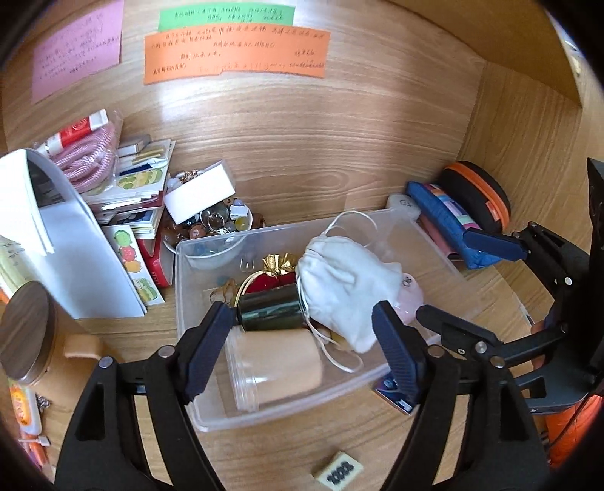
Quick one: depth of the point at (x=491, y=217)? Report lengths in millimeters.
It's about 278 mm away.
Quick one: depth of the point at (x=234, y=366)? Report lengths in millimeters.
It's about 132 mm away.
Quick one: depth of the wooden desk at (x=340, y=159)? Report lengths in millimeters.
It's about 319 mm away.
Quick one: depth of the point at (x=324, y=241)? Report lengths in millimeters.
It's about 211 mm away.
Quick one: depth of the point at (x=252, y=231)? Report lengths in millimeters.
It's about 218 mm away.
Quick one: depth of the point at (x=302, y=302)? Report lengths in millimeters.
It's about 200 mm away.
